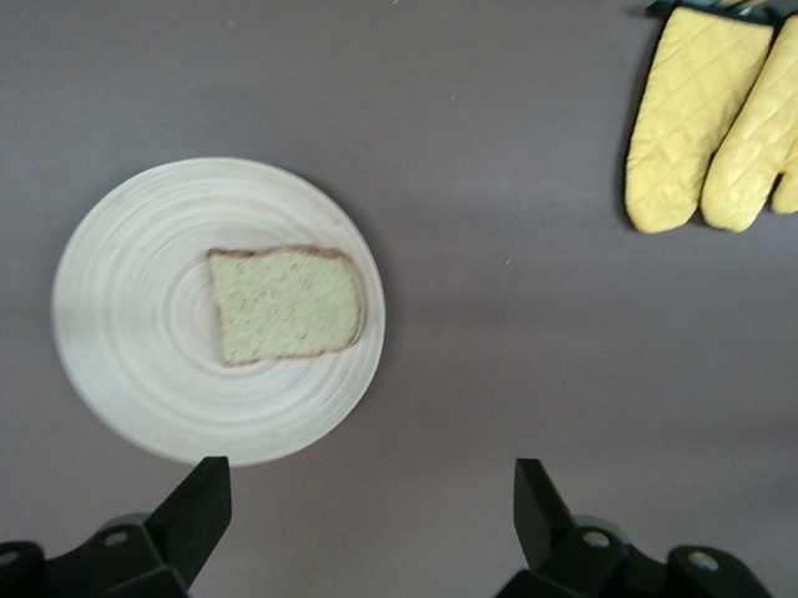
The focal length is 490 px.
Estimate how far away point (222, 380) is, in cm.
49.7
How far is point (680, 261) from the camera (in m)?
0.569
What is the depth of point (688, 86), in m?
0.509
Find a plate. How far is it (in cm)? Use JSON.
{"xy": [134, 317], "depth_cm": 46.7}
